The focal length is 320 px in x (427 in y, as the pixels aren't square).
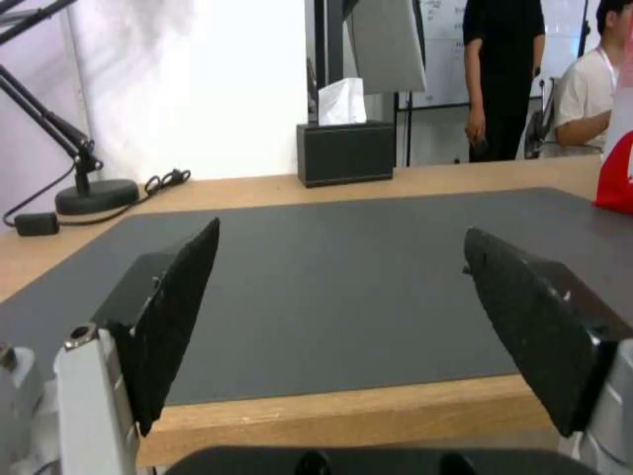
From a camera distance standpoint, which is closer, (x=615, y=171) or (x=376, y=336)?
(x=376, y=336)

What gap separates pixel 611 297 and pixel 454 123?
296.0cm

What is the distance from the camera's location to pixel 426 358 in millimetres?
241

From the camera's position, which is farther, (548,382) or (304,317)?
(304,317)

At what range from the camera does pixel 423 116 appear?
2.912 metres

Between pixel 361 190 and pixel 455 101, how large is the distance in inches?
101.23

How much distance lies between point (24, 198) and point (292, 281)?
80.1cm

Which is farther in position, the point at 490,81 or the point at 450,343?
the point at 490,81

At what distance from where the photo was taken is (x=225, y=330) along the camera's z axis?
278 millimetres

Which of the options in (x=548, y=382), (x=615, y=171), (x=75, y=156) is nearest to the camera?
(x=548, y=382)

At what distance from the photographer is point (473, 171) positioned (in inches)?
30.12

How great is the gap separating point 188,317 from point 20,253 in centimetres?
51.6

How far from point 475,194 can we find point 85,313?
593mm

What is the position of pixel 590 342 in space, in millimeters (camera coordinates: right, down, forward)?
(64, 18, 74)

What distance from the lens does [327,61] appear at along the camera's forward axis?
0.909 metres

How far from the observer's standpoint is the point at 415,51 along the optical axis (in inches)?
65.87

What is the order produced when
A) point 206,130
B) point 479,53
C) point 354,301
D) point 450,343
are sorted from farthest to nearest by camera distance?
1. point 479,53
2. point 206,130
3. point 354,301
4. point 450,343

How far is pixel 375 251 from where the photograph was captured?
0.399 m

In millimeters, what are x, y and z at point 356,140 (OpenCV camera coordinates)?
(87, -156, 690)

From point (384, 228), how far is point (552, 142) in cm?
199.4

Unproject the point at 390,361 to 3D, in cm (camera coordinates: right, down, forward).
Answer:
(5.6, 7.0, 24.0)

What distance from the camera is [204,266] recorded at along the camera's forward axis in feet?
0.387

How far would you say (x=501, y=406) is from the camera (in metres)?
0.214
